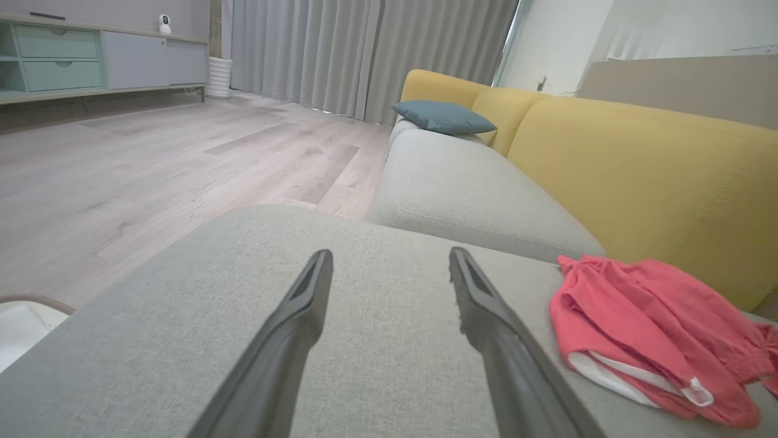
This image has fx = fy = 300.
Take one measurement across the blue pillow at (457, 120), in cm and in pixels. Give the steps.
Actual size ≈ 63.8 cm
Edge pixels: (393, 106), (496, 129)
Apparent size = √((496 − 393)² + (129 − 106)²) = 106 px
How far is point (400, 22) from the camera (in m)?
3.138
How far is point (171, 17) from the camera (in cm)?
237.2
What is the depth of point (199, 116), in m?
2.154
